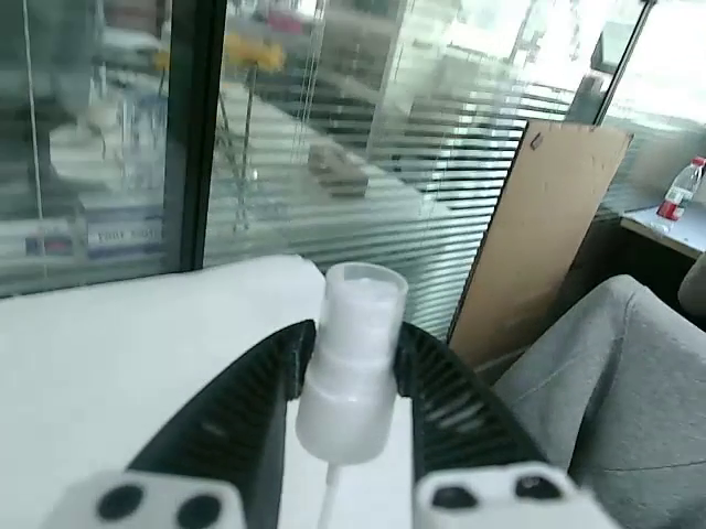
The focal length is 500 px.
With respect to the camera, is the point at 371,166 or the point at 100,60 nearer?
the point at 100,60

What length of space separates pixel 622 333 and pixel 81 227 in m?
0.67

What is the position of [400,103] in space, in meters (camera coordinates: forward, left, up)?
(0.795, -0.063, 0.259)

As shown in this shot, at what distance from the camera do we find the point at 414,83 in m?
0.79

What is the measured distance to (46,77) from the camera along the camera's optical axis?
19.48 inches

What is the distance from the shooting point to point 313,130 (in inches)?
28.44

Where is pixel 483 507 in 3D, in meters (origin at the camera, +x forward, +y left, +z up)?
(0.072, -0.018, -0.035)

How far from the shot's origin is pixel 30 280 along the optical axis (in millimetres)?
592

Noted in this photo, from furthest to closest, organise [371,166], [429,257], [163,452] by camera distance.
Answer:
[429,257]
[371,166]
[163,452]

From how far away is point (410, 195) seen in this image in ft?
3.06

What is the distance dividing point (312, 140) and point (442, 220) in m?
0.40

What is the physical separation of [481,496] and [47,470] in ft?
1.49

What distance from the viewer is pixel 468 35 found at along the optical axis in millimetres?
807

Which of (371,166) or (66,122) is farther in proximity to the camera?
(371,166)

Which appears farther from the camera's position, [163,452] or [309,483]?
[309,483]

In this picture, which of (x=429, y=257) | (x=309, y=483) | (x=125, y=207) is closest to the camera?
(x=309, y=483)

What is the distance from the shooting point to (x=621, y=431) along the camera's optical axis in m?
0.59

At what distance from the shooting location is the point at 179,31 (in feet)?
1.77

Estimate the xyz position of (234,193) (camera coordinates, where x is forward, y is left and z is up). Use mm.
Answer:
(691, 177, 100)

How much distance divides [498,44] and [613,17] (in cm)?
35.1

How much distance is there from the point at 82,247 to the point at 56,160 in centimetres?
11.4

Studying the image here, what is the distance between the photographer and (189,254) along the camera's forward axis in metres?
0.69

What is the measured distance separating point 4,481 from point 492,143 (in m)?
0.93
